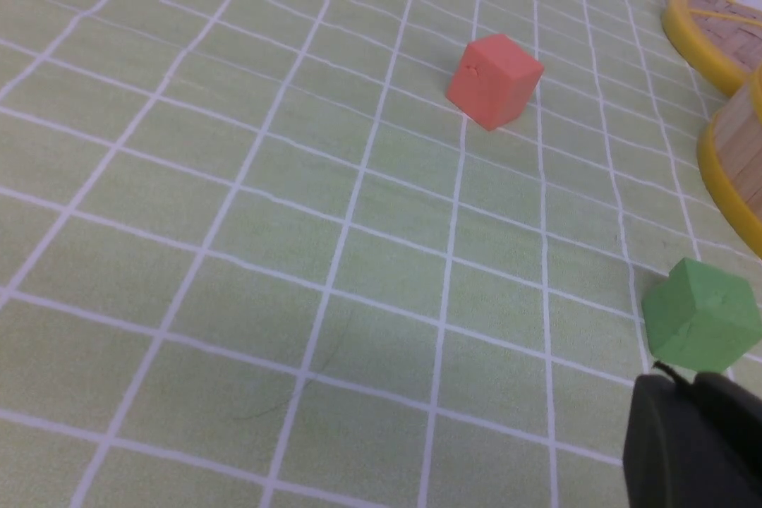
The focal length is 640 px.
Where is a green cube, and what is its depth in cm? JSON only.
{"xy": [702, 315], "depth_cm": 27.3}
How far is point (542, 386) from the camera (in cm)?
25.6
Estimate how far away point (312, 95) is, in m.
0.327
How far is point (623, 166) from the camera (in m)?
0.396
